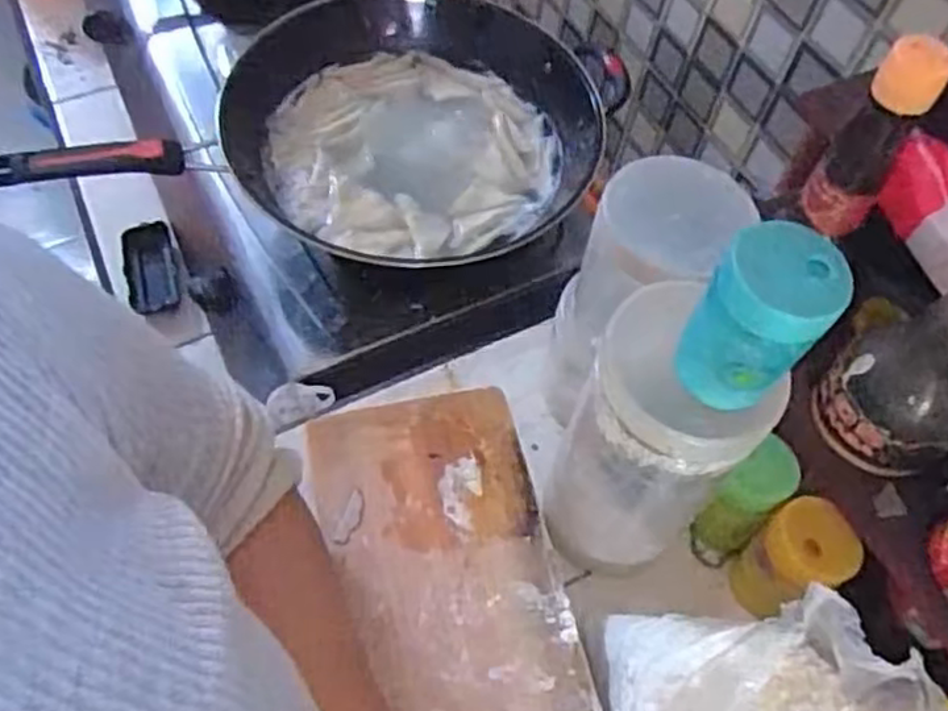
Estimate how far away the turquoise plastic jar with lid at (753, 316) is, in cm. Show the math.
Opposite edges: (828, 238), (687, 391)
Actual size: about 8.9 cm
Size in pixels = sqrt((828 - 687)^2 + (391 - 238)^2) = 208 px
Focal length: about 850 px
Depth = focal length * actual size / size in pixels = 850 * 8.9 / 208 = 36.4 cm
